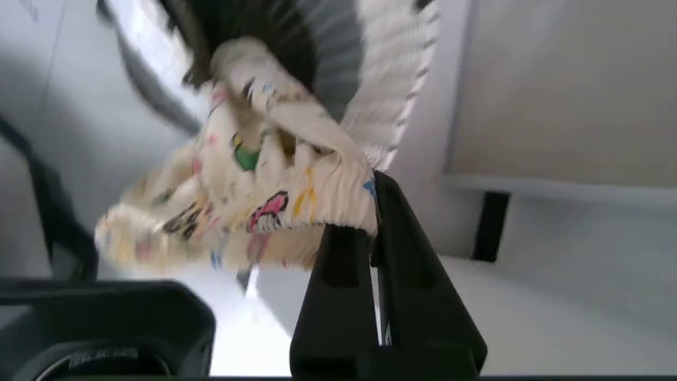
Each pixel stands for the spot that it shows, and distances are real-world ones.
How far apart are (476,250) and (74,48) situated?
1.172m

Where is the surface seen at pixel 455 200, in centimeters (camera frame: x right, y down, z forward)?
(38.8, 3.6, 109.7)

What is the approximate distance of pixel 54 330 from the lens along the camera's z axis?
0.722 ft

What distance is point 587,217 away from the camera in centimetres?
82.9

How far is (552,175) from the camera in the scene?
0.808m

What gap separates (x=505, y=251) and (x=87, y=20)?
1158 mm

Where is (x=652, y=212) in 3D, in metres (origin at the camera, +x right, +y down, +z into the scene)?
(0.664, 0.048, 0.703)

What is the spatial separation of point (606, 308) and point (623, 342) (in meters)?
0.157

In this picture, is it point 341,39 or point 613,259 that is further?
point 613,259

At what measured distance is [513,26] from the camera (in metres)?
0.923

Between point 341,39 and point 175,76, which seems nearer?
point 175,76

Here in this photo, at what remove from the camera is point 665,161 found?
0.650 m

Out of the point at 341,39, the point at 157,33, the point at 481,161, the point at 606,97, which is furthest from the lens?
the point at 481,161

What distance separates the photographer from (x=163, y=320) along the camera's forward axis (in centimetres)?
24.9

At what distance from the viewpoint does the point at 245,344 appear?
2.660 ft

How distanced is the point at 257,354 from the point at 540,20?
109.9 cm

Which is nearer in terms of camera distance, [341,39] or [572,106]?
[341,39]

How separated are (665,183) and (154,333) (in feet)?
2.866

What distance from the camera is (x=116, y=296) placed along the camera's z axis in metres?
0.239

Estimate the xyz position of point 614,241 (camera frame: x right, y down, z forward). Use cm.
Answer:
(63.3, 11.9, 76.2)

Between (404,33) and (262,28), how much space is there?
0.346 m

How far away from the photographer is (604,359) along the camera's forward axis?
0.537 meters

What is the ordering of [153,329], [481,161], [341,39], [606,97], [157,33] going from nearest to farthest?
1. [153,329]
2. [157,33]
3. [341,39]
4. [606,97]
5. [481,161]
